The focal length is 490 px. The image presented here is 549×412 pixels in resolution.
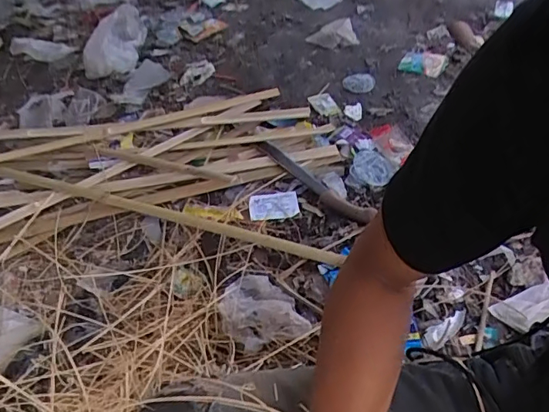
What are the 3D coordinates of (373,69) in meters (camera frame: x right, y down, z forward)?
(0.278, -0.384, 1.373)

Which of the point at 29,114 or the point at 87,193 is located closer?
the point at 87,193

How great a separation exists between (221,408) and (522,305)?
59.0 cm

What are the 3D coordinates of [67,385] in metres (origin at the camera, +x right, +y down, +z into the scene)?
(-0.290, 0.251, 0.684)

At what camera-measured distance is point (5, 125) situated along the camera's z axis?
4.324ft

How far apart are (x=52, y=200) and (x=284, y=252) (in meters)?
0.55

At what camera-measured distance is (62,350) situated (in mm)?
758

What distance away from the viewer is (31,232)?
3.378 ft

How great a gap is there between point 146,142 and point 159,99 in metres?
0.18

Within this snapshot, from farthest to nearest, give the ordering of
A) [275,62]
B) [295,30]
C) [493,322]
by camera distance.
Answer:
[295,30] > [275,62] > [493,322]

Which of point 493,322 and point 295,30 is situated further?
point 295,30

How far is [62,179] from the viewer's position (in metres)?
1.15

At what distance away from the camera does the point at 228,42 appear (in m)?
1.53

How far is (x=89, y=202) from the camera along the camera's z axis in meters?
1.08

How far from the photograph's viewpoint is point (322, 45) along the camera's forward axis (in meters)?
1.46

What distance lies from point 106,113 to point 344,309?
1.06 meters

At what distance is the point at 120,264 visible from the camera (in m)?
0.97

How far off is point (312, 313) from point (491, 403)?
0.43 meters

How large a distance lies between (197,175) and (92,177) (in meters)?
0.25

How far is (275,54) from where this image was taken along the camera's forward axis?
1468 mm

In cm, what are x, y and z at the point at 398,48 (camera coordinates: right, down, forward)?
(36.2, -45.9, 142.9)

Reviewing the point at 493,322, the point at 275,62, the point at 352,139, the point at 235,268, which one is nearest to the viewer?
the point at 493,322
